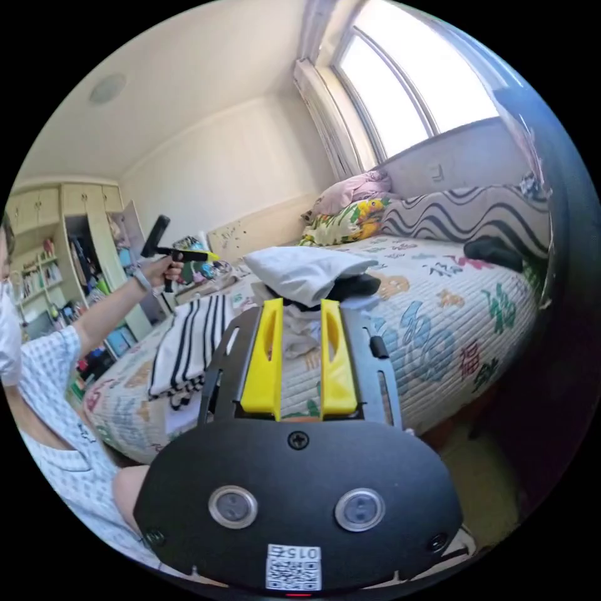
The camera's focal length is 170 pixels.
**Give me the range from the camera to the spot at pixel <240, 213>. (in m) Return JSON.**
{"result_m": 2.317}

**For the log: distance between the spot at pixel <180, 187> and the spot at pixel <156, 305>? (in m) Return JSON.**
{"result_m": 2.216}

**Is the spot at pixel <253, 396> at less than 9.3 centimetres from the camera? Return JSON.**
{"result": true}

